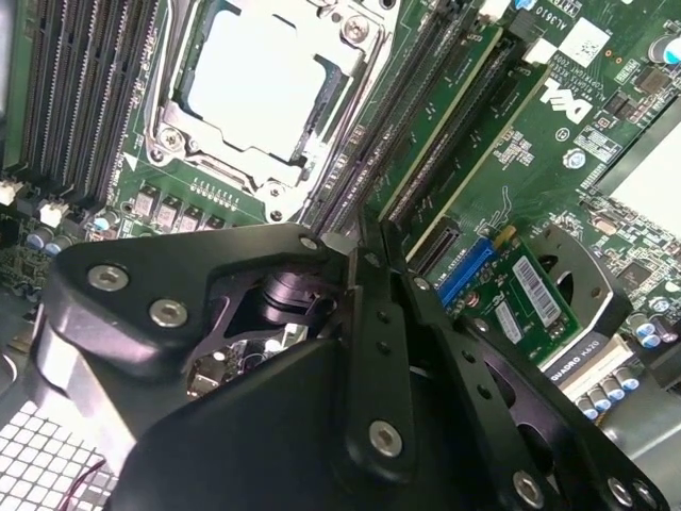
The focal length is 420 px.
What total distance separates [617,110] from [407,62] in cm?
8.1

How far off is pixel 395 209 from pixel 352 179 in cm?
2.2

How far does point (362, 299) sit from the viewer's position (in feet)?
0.330

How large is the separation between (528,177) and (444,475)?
0.135m

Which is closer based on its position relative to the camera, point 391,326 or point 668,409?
point 391,326

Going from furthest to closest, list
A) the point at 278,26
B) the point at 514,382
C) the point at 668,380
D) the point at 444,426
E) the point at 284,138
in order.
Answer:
the point at 668,380 → the point at 284,138 → the point at 278,26 → the point at 514,382 → the point at 444,426

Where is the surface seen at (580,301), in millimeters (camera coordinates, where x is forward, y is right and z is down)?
(128, 74, 15)

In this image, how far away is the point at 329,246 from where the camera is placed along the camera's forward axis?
0.450 feet

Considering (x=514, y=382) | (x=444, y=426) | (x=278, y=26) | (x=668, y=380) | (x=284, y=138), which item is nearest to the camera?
(x=444, y=426)

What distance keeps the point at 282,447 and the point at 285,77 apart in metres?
0.129

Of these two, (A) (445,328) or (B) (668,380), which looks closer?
(A) (445,328)

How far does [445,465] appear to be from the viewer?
73mm

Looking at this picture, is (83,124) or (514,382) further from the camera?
(83,124)

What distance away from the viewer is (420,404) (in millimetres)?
87

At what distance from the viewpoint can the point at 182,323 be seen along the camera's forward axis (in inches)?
2.84

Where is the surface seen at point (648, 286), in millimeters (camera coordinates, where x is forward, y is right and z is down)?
(192, 143, 16)

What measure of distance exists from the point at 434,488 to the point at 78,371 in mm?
61

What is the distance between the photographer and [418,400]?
0.088m

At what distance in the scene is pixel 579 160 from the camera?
0.164 m

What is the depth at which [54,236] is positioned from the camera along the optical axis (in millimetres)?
202

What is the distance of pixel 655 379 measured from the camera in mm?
199

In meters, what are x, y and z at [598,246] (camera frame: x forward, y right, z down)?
(0.184, 0.114, -0.003)

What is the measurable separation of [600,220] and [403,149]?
0.089 meters
